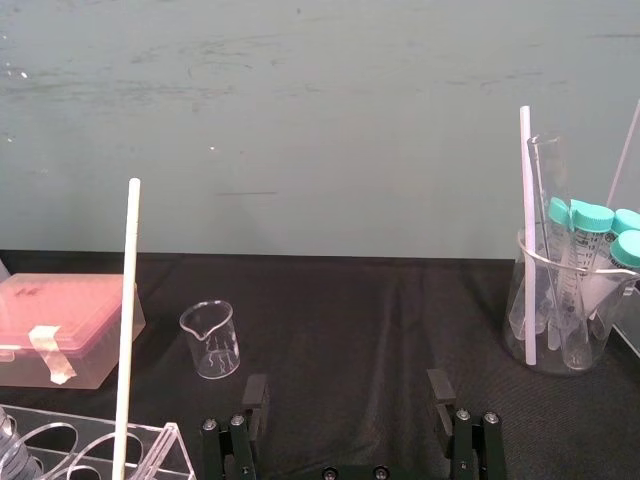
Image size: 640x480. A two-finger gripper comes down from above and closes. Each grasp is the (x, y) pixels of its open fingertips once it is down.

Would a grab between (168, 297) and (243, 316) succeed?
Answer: No

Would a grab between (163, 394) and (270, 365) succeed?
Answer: No

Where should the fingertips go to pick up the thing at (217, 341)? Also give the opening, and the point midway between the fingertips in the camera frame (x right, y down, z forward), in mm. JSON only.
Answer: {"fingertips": [[173, 356], [251, 333]], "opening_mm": 60, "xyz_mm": [-87, 78, 309]}

